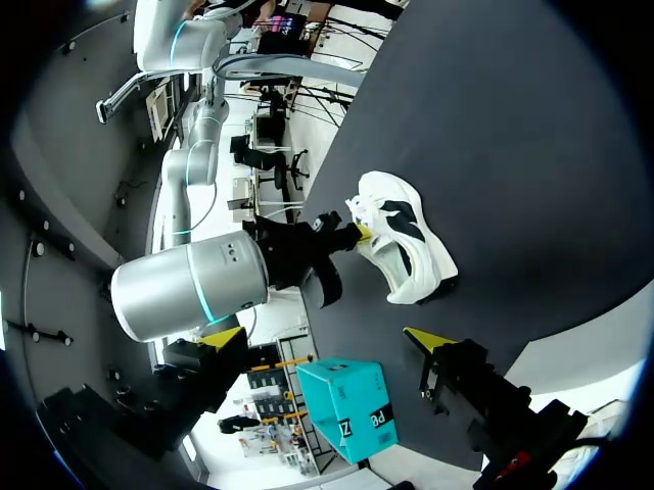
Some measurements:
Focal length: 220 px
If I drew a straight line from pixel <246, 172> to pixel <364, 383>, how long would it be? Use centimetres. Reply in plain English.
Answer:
Pixel <246, 172> and pixel <364, 383> are 445.8 cm apart.
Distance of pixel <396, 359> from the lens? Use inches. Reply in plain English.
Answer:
Seen from the camera, pixel <396, 359> lies at a depth of 17.8 in.
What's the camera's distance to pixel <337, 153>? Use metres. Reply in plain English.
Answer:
Pixel <337, 153> appears at a camera distance of 0.640 m.
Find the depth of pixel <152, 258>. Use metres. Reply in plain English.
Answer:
In camera coordinates, pixel <152, 258> has a depth of 0.180 m.
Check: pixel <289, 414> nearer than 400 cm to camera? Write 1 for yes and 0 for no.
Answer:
1
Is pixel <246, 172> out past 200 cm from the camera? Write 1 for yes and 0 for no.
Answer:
1
